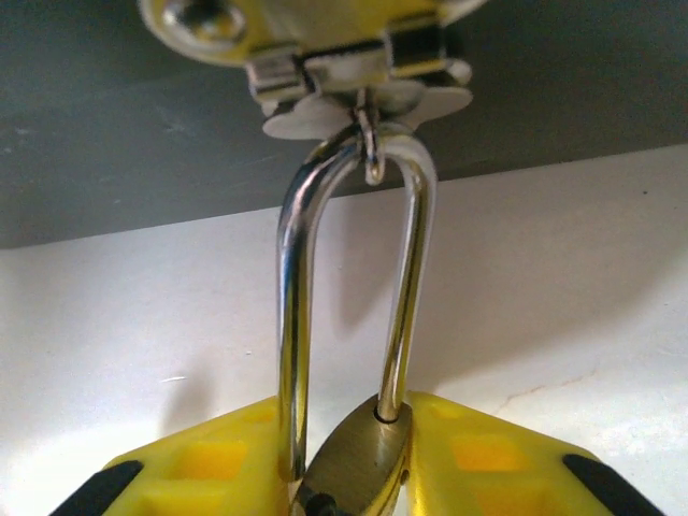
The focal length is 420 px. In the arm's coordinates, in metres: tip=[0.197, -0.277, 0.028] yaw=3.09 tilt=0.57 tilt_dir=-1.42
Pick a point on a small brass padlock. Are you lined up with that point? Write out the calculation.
Small brass padlock: pixel (363, 457)
Going straight down, the gripper lands at: (352, 412)
Error right in the image ≈ 0.005 m
Error up in the image ≈ -0.003 m
Image right, in the arm's axes = (cos(yaw), sin(yaw)) = (cos(3.09), sin(3.09)) = (-0.999, 0.052)
Image up, in the arm's axes = (-sin(yaw), cos(yaw)) = (-0.052, -0.999)
Move = error right * image right + error up * image up = 0.005 * (-0.999, 0.052) + (-0.003) * (-0.052, -0.999) = (-0.005, 0.003) m
New position = tip + move = (0.197, -0.277) + (-0.005, 0.003) = (0.192, -0.274) m
Length of the move = sqrt((-0.005)^2 + 0.003^2) = 0.006 m
Lined up (within 0.02 m)? 0.006 < 0.02, so yes
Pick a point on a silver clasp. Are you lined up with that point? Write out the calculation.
Silver clasp: pixel (344, 69)
Going straight down, the gripper lands at: (352, 412)
Error right in the image ≈ 0.009 m
Error up in the image ≈ 0.049 m
Image right, in the arm's axes = (cos(yaw), sin(yaw)) = (cos(3.09), sin(3.09)) = (-0.999, 0.052)
Image up, in the arm's axes = (-sin(yaw), cos(yaw)) = (-0.052, -0.999)
Move = error right * image right + error up * image up = 0.009 * (-0.999, 0.052) + 0.049 * (-0.052, -0.999) = (-0.012, -0.048) m
New position = tip + move = (0.197, -0.277) + (-0.012, -0.048) = (0.185, -0.325) m
Length of the move = sqrt((-0.012)^2 + (-0.048)^2) = 0.049 m
Lined up (within 0.02 m)? 0.049 >= 0.02, so no
